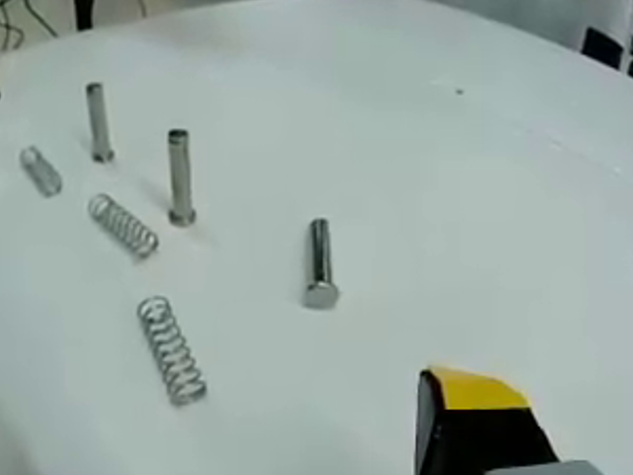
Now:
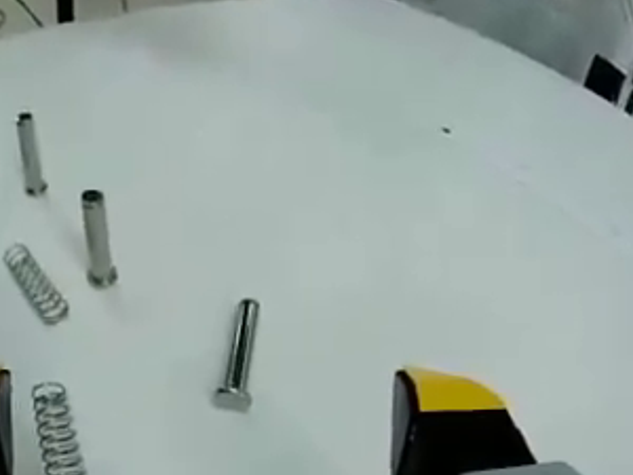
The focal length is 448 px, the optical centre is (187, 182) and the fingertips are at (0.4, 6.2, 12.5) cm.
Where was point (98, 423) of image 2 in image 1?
[202, 333]
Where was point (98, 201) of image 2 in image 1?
[183, 138]
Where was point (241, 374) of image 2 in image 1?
[325, 272]
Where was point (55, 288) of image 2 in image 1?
[145, 225]
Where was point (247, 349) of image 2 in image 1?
[326, 253]
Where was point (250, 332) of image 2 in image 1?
[326, 242]
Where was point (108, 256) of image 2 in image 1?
[189, 196]
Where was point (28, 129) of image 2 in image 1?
[98, 97]
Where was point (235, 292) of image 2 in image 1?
[303, 218]
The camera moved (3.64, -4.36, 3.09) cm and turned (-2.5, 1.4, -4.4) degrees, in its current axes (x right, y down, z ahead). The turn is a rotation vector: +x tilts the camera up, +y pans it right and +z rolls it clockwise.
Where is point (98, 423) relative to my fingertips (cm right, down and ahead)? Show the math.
Match in image 1: (202, 333)
Lens distortion: too large to triangulate
Depth by eye ~ 17.1 cm
Right of the camera ~ -3.9 cm
Down from the camera ~ 10.5 cm
From the fingertips = (right, down, depth) - fingertips = (-3.9, 10.5, 17.1) - (0.4, 6.2, 12.5) = (-4.3, 4.3, 4.6) cm
Between the fingers? no
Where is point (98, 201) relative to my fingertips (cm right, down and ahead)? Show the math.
Match in image 1: (183, 138)
Lens distortion: small
Without the rotation = (183, 138) rotated by (2.5, -1.4, 4.4) degrees = (176, 118)
Shift in y = 118 - 201 = -83 px
Pixels from centre = 118 - 182 = -64 px
Depth = (focal length * move down - pixels from centre * move ahead) / shift = (448 * (-4.36) - (-64) * 3.09) / (-83) = (-1953.28 - (-197.76)) / (-83) = -1755.52 / (-83) = 21.2 cm
Right of the camera = (x - centre x) * depth / focal length = (98 - 187) * 21.2 / 448 = -4.2 cm
Down from the camera = (y - centre y) * depth / focal length = (201 - 182) * 21.2 / 448 = 0.9 cm
From the fingertips = (right, down, depth) - fingertips = (-4.2, 0.9, 21.2) - (0.4, 6.2, 12.5) = (-4.6, -5.3, 8.7) cm
Between the fingers? no
